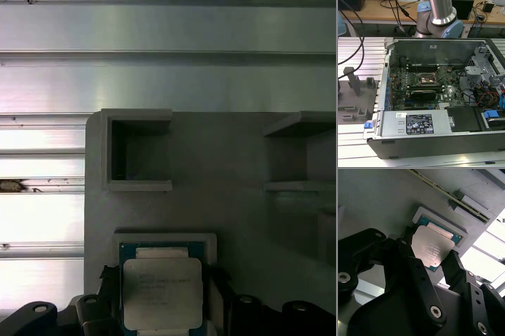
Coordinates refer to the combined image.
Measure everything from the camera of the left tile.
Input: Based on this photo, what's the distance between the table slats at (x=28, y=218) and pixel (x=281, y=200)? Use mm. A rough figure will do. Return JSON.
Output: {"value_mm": 155}
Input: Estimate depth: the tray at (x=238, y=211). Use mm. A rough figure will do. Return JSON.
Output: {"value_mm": 169}
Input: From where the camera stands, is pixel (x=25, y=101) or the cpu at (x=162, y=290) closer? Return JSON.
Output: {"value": "cpu at (x=162, y=290)"}
